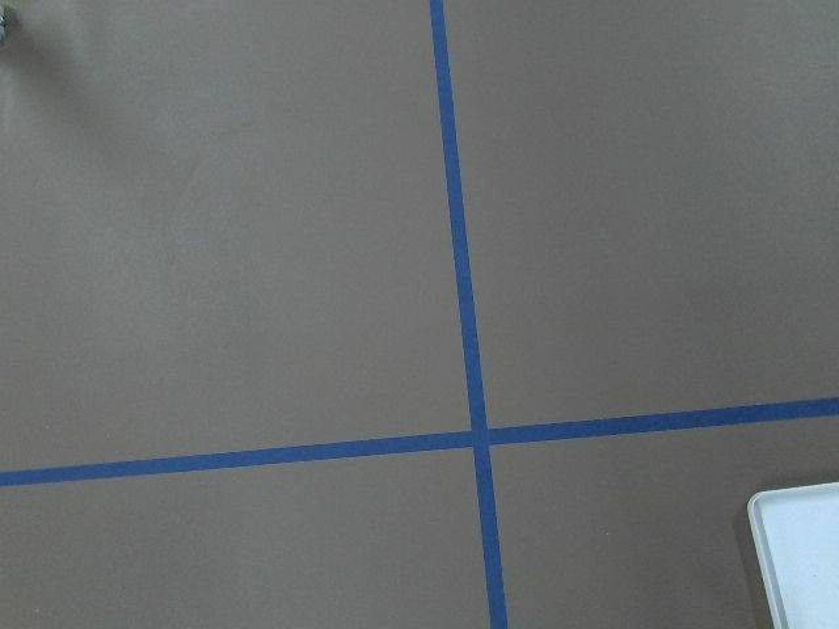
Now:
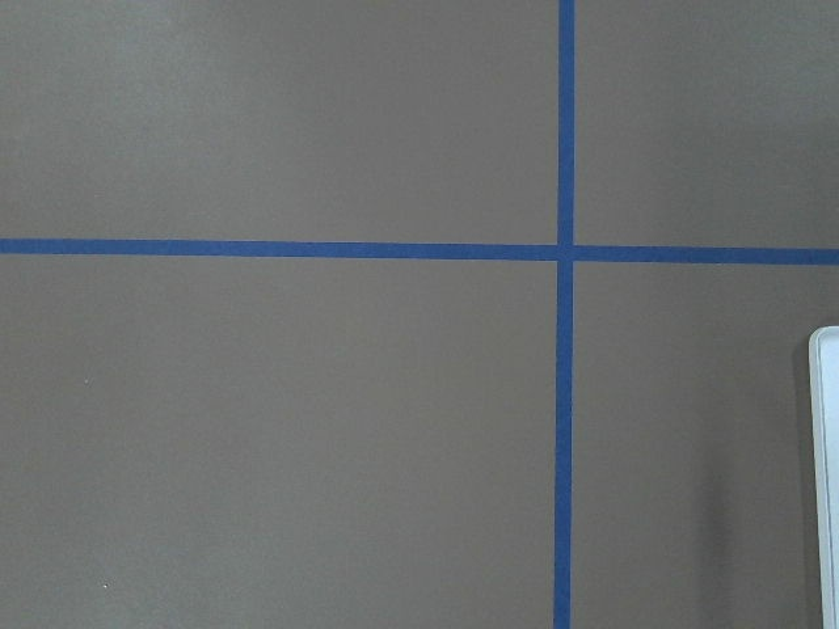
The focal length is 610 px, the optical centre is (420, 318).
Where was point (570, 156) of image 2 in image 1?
[475, 340]
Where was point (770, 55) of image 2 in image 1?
[656, 219]
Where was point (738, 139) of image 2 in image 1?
[637, 304]
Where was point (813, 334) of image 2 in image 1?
[750, 500]
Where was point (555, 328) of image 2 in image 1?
[479, 518]
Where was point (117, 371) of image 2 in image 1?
[64, 598]
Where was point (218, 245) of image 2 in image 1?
[153, 463]
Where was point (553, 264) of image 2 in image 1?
[469, 450]
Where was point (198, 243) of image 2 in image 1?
[135, 463]
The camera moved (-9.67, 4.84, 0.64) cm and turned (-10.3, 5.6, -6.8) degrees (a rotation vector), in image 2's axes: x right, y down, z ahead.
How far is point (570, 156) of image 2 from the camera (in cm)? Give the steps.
Same point in image 1: (475, 340)
Lens distortion: small
Without the rotation = (475, 340) rotated by (10.3, -5.6, 6.8) degrees = (419, 233)
Parallax in x = 419 − 570 = -151 px
Pixels from centre = 419 − 420 = -1 px
Depth = (focal length × move right − pixels from centre × move ahead) ÷ parallax = (610 × (-9.67) − (-1) × 0.64) ÷ (-151) = (-5898.7 − (-0.64)) ÷ (-151) = -5898.06 ÷ (-151) = 39.1 cm
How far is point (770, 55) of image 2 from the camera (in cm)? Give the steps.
Same point in image 1: (656, 219)
Lens distortion: small
Without the rotation = (656, 219) rotated by (10.3, -5.6, 6.8) degrees = (615, 133)
Parallax in x = 615 − 770 = -155 px
Pixels from centre = 615 − 420 = 195 px
Depth = (focal length × move right − pixels from centre × move ahead) ÷ parallax = (610 × (-9.67) − 195 × 0.64) ÷ (-155) = (-5898.7 − 124.8) ÷ (-155) = -6023.5 ÷ (-155) = 38.9 cm
